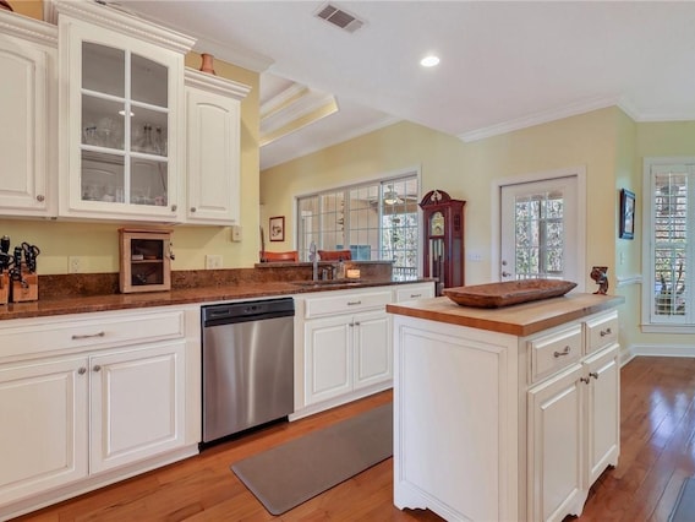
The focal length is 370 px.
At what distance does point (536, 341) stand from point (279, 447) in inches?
62.6

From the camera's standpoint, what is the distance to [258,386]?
2295mm

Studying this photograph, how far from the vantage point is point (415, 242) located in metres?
5.12

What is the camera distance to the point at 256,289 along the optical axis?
2.41 m

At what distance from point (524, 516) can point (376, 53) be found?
2849mm

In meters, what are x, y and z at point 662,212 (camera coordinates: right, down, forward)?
(3.55, -0.54, 4.12)

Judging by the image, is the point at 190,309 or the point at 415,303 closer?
the point at 415,303

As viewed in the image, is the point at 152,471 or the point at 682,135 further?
the point at 682,135

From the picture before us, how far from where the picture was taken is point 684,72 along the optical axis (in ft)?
10.1

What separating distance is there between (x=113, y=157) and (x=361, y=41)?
5.80 feet

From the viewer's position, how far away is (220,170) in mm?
2470

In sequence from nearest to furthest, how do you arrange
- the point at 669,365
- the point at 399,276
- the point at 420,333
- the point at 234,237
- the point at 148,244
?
1. the point at 420,333
2. the point at 148,244
3. the point at 234,237
4. the point at 669,365
5. the point at 399,276

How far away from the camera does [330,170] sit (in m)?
6.21

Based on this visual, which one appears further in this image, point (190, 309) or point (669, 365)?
point (669, 365)

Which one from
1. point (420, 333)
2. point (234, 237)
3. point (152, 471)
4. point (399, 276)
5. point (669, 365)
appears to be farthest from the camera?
point (399, 276)

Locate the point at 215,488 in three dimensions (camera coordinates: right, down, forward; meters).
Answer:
(-0.65, 1.12, 1.83)

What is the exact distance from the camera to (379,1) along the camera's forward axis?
218cm

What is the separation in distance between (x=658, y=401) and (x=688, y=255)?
7.04 feet

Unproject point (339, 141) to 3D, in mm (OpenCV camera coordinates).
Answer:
(-127, -1945, 6025)

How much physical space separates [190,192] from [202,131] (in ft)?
1.34

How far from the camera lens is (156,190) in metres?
2.20

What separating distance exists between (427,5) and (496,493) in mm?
2510

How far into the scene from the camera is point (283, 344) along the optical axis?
93.8 inches
